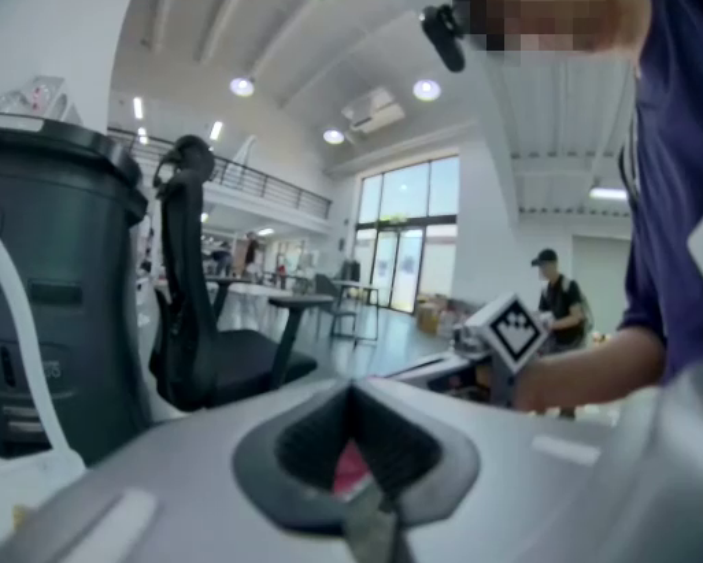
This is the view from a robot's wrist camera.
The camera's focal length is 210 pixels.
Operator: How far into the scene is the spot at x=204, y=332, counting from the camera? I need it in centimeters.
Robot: 46.9 centimeters
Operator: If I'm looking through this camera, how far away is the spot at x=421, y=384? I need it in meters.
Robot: 0.206 meters
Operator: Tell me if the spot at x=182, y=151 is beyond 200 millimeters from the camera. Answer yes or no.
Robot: Yes
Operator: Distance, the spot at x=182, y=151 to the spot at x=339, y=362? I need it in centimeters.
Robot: 200.3 centimeters
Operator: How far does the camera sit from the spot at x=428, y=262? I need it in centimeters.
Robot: 478.4 centimeters
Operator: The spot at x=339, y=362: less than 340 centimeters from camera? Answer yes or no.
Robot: Yes
